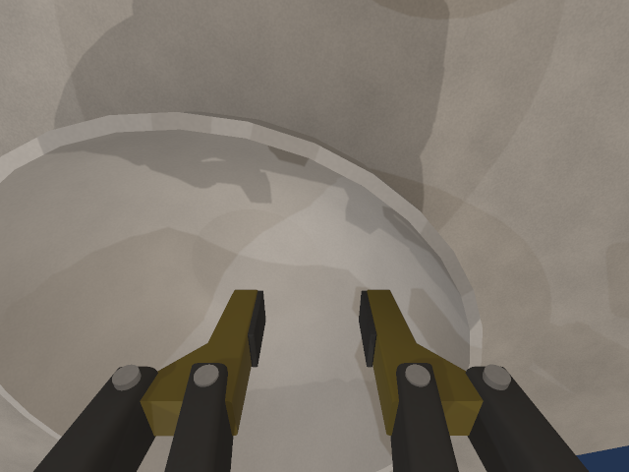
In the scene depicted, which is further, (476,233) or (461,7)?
(476,233)

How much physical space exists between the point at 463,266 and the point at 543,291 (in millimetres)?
41

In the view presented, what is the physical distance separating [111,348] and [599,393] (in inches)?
9.74

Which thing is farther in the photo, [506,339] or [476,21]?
[506,339]

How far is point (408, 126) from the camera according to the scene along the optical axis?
0.112m

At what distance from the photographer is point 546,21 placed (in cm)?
9.6

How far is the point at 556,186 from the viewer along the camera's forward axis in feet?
0.396

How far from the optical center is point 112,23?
100mm

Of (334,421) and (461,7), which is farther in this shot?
(334,421)

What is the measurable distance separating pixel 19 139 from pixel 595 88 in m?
0.202

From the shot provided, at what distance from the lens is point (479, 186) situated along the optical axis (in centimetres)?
12.2

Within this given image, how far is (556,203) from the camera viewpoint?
4.87 inches

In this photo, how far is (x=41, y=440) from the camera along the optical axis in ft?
0.729

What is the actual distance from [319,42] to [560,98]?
0.081m

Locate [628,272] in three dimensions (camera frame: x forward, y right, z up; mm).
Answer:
(138, 135, -16)

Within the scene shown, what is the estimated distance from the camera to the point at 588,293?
0.144 m

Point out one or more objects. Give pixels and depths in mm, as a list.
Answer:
- bowl [177, 257]: 136 mm

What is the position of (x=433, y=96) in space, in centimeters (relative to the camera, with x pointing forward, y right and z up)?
(10.7, 4.0, 4.7)
